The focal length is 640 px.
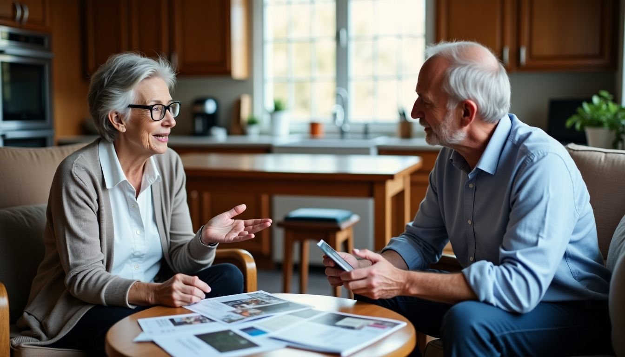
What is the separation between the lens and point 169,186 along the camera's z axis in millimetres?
2129

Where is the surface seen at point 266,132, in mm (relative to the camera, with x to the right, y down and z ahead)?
(-390, -386, 5352)

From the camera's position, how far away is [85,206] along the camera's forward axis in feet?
5.95

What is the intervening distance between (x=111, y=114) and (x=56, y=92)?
360 cm

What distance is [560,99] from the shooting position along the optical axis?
452 centimetres

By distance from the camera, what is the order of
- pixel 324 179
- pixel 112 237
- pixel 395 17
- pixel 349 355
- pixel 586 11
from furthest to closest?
pixel 395 17
pixel 586 11
pixel 324 179
pixel 112 237
pixel 349 355

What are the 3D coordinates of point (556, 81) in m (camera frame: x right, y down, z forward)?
(1.79, -0.71, 4.64)

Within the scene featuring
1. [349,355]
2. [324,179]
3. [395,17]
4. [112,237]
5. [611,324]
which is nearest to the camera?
[349,355]

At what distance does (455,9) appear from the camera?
14.8ft

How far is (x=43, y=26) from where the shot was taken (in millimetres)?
4863

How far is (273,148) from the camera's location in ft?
14.9

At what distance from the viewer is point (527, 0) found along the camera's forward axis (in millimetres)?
4344

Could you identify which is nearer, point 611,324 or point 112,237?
point 611,324

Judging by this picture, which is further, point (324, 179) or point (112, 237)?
point (324, 179)

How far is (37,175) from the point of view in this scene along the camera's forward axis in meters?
2.25

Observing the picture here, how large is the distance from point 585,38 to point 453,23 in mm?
885

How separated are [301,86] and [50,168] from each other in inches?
128

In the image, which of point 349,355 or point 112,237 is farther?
point 112,237

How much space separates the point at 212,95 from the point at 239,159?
76.9 inches

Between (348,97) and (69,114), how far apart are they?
7.72 ft

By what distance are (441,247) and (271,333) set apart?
0.84 m

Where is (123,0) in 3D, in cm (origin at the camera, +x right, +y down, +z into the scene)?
(-156, -147, 524)

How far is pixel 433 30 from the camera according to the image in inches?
191
